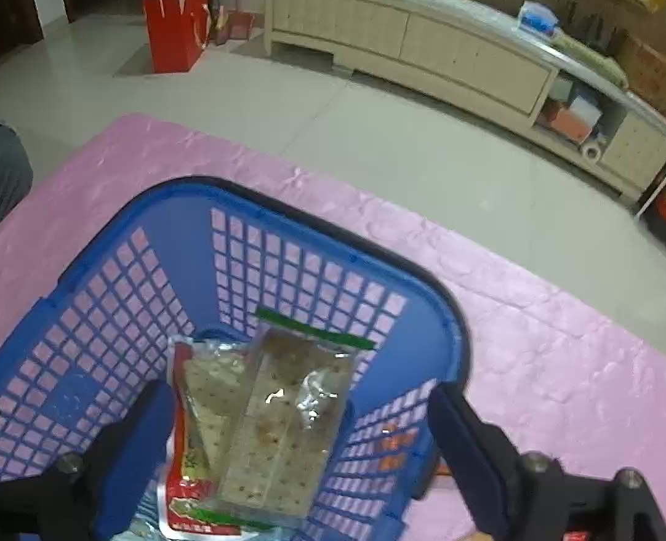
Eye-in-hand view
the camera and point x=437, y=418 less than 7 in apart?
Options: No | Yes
Yes
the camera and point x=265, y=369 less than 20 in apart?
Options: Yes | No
Yes
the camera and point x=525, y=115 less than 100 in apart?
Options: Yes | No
Yes
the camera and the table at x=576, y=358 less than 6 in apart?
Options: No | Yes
No
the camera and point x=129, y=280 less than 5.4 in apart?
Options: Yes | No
No
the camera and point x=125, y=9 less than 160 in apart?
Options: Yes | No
Yes
